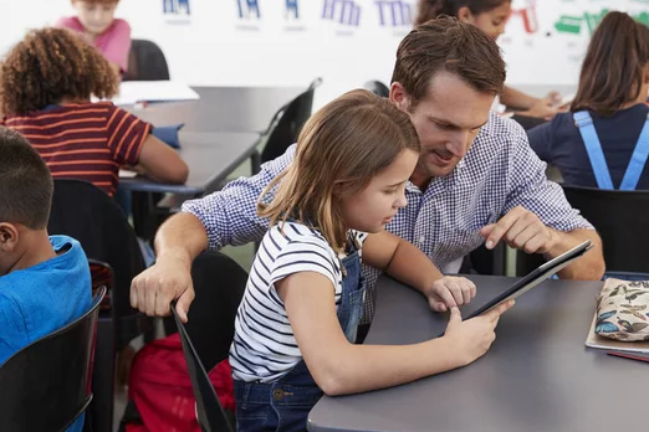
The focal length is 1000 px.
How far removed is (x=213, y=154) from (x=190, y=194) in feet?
0.95

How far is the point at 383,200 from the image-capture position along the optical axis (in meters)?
1.73

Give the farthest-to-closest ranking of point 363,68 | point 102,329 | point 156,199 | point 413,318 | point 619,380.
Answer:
1. point 363,68
2. point 156,199
3. point 102,329
4. point 413,318
5. point 619,380

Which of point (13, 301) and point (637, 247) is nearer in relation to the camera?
point (13, 301)

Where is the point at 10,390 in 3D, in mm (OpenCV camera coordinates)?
(-478, 266, 1526)

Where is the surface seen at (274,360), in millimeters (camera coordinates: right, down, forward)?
(-88, 252, 1743)

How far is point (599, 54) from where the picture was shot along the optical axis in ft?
9.91

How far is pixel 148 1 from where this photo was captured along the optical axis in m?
6.57

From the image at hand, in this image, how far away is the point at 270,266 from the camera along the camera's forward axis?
168 centimetres

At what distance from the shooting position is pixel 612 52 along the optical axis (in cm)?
299

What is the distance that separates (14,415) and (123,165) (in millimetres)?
1396

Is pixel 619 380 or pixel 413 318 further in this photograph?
pixel 413 318

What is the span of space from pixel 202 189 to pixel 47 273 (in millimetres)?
1055

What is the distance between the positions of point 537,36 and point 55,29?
3.91m

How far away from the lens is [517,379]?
1.51m

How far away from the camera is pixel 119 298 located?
8.55 ft

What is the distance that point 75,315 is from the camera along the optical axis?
1.79 m

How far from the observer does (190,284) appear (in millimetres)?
1698

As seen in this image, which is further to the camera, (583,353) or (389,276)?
(389,276)

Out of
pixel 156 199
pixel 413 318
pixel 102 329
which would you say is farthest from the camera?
pixel 156 199

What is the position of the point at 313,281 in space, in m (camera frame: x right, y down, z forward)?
(-0.02, 0.11, 1.61)

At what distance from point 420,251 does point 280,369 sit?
457 mm

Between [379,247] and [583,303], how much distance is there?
1.33 feet
